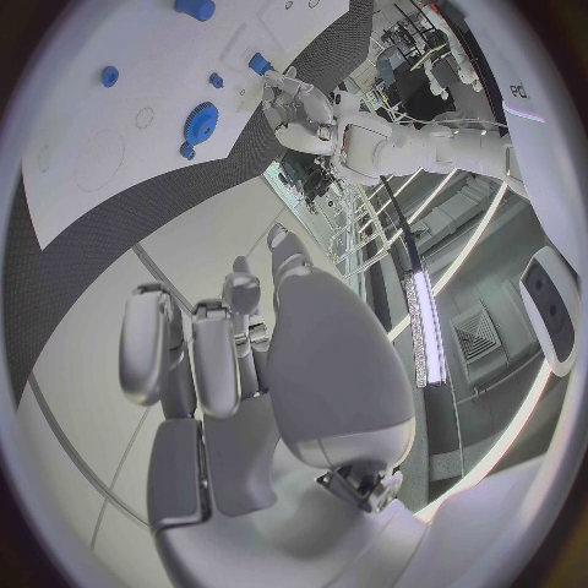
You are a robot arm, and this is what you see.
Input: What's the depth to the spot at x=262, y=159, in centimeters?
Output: 59.0 cm
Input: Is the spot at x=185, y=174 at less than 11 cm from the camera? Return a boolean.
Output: false
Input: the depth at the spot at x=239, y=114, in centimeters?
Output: 24.9 cm
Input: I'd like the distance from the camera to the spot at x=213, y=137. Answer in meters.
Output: 0.252 m
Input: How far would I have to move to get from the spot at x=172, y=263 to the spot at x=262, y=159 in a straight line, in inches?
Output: 24.1 in
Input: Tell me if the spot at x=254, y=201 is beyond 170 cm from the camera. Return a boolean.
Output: false
